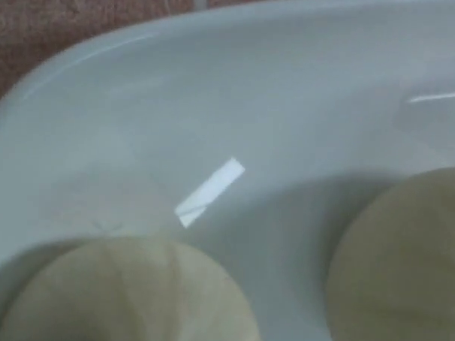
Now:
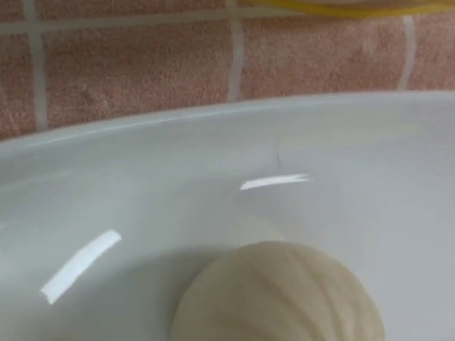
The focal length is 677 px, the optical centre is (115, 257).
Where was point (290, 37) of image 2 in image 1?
out of view
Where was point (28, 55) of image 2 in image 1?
out of view
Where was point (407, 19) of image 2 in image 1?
out of view
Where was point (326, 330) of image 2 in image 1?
out of view
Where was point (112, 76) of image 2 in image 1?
out of view
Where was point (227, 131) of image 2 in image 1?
[428, 29]
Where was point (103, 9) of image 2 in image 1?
out of view
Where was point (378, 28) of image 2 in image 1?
out of view
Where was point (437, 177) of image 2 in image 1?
out of view
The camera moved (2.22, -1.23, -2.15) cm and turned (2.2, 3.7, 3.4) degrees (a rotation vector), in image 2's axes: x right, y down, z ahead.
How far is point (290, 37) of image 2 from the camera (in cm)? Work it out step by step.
In image 1: out of view, so can't triangulate
Depth: about 16.4 cm
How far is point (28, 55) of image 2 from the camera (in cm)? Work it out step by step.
In image 1: out of view, so can't triangulate
Depth: about 15.0 cm
